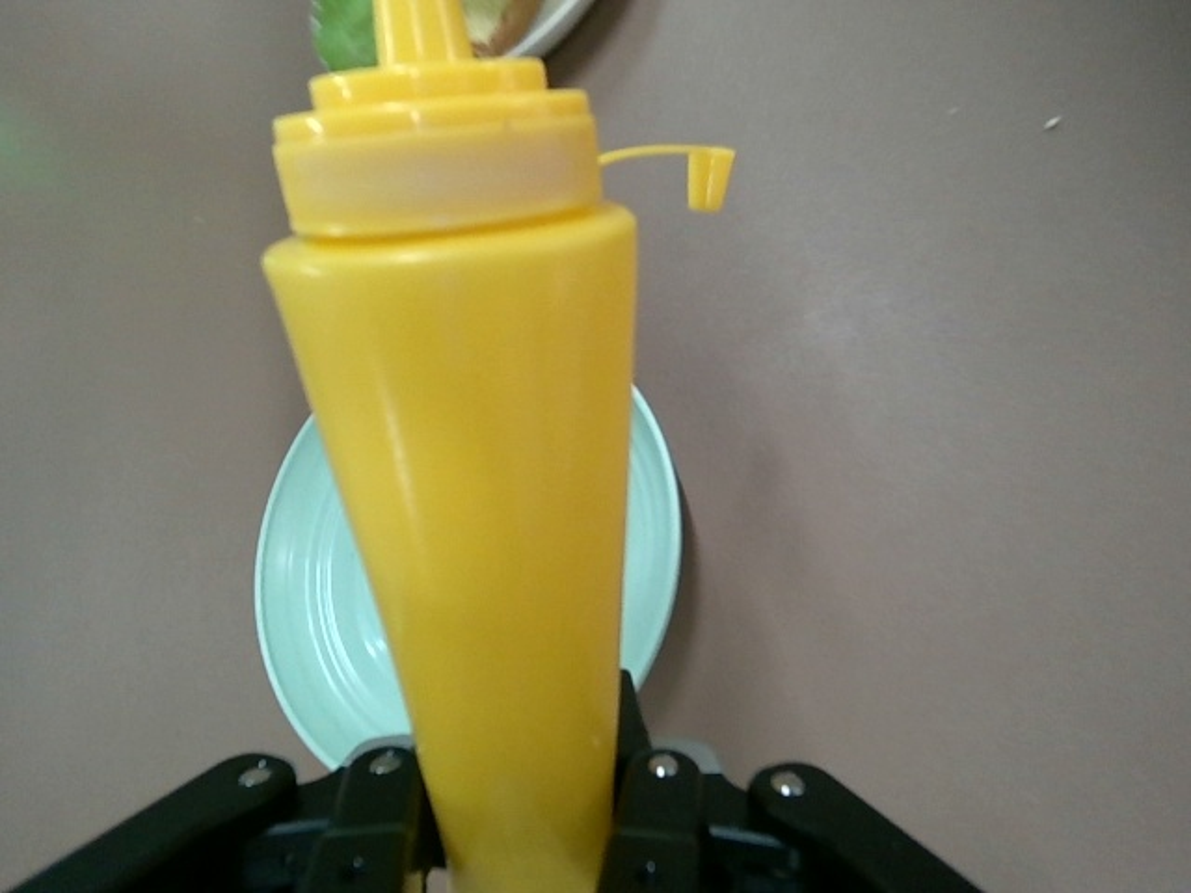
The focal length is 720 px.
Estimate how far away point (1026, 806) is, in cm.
21.6
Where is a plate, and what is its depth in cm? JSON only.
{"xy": [324, 650], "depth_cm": 30.9}
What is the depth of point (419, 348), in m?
0.071
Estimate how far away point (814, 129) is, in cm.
30.4
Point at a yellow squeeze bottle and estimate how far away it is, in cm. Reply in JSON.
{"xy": [453, 279], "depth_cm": 6.9}
